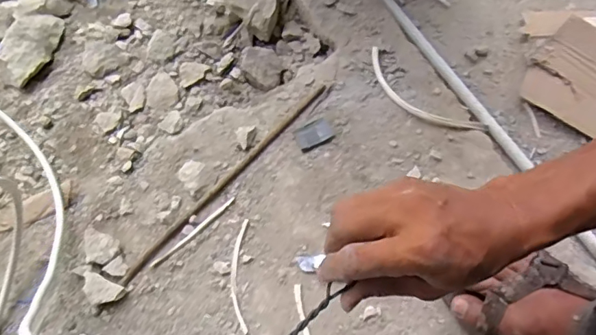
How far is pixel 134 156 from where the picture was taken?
0.623 metres

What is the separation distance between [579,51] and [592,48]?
0.076 ft

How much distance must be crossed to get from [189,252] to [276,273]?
10.8cm

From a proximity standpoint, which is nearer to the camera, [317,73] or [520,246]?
[520,246]

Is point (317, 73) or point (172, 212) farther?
point (317, 73)

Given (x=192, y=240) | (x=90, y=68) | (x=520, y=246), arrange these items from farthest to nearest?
(x=90, y=68) → (x=192, y=240) → (x=520, y=246)

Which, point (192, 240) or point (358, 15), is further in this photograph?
point (358, 15)

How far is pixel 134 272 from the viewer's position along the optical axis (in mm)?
579

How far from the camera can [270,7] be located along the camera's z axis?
2.330 ft

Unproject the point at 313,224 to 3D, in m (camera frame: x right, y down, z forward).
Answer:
(0.019, 0.070, 0.600)

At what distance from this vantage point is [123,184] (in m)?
0.618

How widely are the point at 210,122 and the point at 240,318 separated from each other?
0.842 feet

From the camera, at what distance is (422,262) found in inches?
11.83

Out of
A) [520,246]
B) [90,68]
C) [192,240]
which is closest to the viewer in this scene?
[520,246]

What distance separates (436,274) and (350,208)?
7.2cm

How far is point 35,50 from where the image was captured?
26.61 inches

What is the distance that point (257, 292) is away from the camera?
580mm

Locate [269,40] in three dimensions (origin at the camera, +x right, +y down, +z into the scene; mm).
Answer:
(-44, -193, 737)

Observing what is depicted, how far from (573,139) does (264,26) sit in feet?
1.553

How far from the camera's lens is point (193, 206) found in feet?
1.989

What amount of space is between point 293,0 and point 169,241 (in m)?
0.409

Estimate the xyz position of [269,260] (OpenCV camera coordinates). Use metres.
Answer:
(-0.035, 0.114, 0.598)

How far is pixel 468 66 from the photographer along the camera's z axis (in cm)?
74.1
